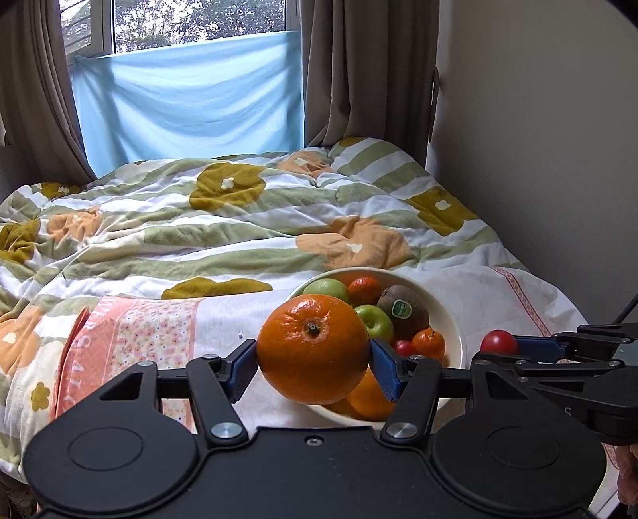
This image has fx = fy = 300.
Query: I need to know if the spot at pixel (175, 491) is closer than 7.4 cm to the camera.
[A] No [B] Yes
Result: B
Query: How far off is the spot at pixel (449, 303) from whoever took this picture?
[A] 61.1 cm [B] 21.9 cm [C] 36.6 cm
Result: C
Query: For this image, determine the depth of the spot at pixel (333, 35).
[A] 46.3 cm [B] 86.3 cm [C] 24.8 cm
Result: B
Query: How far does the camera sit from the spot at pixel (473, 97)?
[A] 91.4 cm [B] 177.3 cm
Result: A
